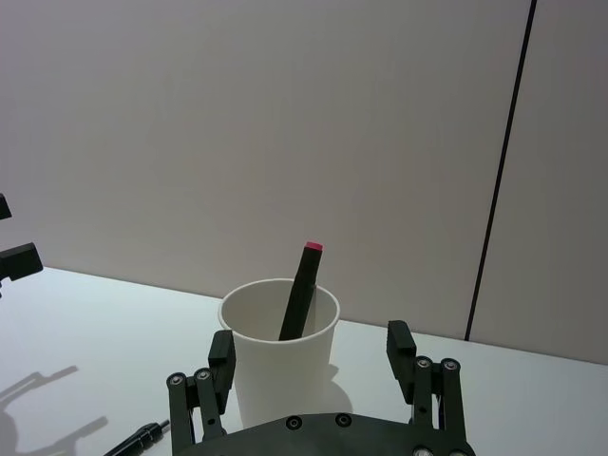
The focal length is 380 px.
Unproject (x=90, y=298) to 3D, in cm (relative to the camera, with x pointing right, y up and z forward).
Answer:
(-26.9, -9.0, 47.6)

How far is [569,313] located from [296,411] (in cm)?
29.3

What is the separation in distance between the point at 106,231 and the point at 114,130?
14.1 centimetres

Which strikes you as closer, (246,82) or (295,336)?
(295,336)

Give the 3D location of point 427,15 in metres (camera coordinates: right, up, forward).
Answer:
(0.107, 0.180, 0.314)

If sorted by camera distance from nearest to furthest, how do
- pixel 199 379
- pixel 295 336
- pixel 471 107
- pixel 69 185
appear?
pixel 199 379
pixel 295 336
pixel 471 107
pixel 69 185

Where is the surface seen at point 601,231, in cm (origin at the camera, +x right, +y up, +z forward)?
(27.0, -0.3, 33.3)

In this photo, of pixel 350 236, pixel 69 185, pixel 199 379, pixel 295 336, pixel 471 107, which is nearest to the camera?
pixel 199 379

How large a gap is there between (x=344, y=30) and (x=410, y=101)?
88 millimetres

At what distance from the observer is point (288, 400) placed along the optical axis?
0.253 metres

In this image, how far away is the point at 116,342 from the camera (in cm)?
40.2

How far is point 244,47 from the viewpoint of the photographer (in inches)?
14.50

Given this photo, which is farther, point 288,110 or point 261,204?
point 261,204

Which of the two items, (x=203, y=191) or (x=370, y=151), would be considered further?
(x=203, y=191)

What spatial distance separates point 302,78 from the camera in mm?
362

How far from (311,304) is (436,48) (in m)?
0.242

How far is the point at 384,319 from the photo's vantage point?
43.3 centimetres

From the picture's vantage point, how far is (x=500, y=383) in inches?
13.78

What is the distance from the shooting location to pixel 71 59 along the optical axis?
1.397 feet

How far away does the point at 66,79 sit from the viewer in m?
0.438

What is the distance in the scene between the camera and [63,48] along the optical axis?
42.4cm

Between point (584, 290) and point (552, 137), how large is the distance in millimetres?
153
